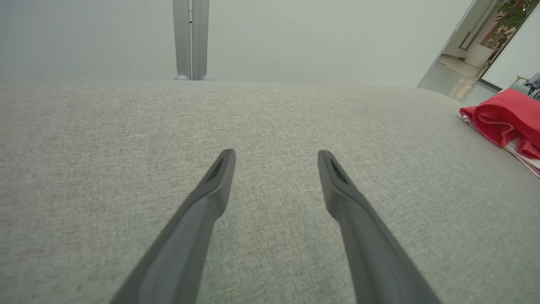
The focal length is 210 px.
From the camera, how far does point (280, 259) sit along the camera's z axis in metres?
0.11

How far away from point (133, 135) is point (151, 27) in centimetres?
41.3

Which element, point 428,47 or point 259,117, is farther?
point 428,47

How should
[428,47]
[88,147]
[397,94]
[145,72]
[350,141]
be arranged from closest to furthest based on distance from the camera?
[88,147] < [350,141] < [397,94] < [145,72] < [428,47]

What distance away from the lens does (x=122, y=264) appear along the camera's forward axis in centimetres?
9.1

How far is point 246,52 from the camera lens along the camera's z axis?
0.56 metres

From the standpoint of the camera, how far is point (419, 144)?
237 millimetres

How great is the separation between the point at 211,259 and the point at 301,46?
62.6 centimetres

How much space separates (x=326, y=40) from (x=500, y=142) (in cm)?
48.7

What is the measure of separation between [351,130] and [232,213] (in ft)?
0.54

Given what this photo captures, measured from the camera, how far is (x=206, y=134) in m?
0.17

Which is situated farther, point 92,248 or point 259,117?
point 259,117

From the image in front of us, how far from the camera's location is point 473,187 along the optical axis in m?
0.20

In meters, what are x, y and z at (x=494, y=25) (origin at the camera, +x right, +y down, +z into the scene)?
(3.438, -1.800, 2.917)

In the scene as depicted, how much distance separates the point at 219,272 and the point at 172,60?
53.1 centimetres

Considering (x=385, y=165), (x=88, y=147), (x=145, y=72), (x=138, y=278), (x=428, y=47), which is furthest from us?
(x=428, y=47)

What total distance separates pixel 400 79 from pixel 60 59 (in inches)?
43.81

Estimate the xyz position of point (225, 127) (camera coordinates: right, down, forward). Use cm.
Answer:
(-3.9, -1.5, 18.4)

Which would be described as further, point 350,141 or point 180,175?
point 350,141

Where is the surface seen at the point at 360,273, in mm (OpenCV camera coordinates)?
(27, 39, 61)

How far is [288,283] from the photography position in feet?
0.33

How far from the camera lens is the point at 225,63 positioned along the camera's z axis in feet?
1.83

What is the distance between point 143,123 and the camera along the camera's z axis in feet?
0.55
